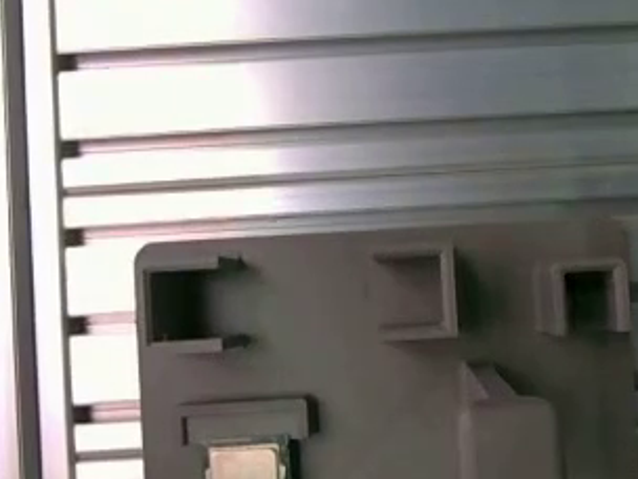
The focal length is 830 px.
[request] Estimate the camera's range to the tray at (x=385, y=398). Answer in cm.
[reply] About 36.7 cm.
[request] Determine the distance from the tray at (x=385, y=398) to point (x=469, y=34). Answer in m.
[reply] About 0.169 m, straight-line.
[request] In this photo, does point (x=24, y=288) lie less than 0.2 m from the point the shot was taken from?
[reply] No.
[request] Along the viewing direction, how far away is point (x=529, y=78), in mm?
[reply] The depth is 373 mm.
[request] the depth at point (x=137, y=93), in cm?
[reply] Its depth is about 39.7 cm.
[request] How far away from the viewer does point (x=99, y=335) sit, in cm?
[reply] About 39.3 cm.
